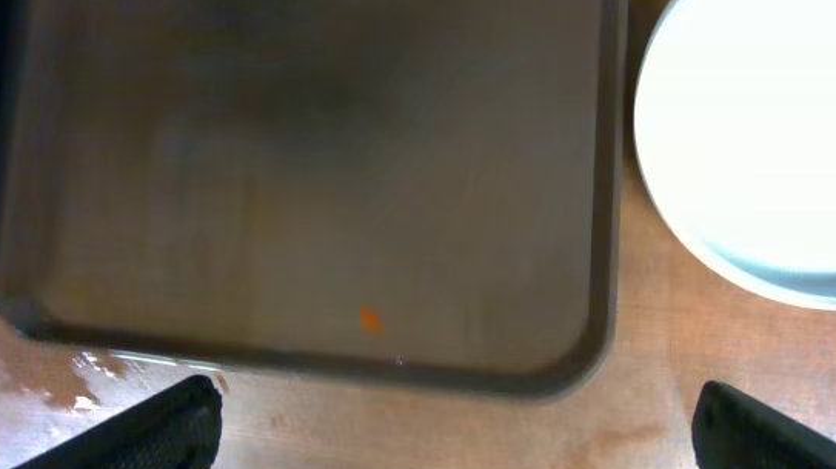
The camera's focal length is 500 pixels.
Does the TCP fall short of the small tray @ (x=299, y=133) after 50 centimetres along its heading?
No
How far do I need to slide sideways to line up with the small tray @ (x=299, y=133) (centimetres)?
Left 10.1 centimetres
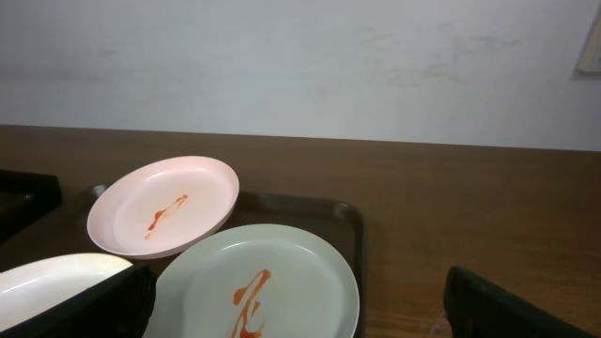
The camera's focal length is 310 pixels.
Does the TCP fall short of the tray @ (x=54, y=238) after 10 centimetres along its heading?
Yes
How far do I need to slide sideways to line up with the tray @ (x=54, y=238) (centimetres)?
Left 30.5 centimetres
